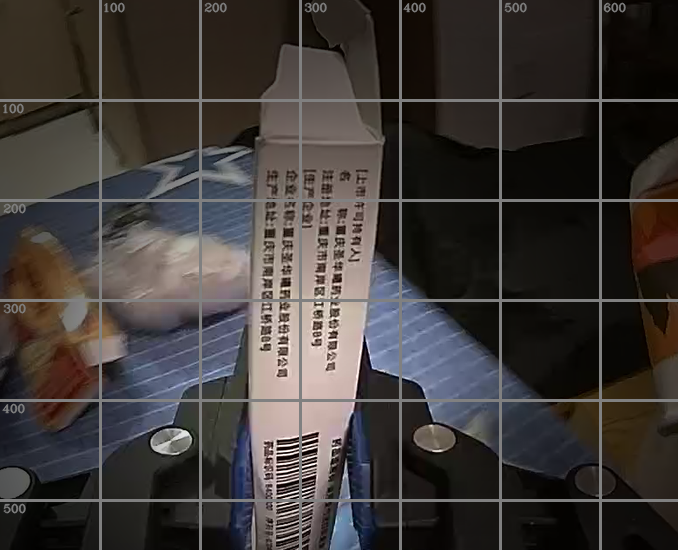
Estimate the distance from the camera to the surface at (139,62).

98.5 centimetres

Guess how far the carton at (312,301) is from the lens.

7.7 centimetres

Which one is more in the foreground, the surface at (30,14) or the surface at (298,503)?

the surface at (298,503)

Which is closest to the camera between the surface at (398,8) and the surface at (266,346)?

the surface at (266,346)

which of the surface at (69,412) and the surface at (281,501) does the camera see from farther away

the surface at (69,412)

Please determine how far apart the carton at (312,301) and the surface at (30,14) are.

255.4 centimetres

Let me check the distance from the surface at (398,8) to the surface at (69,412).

99.8 centimetres

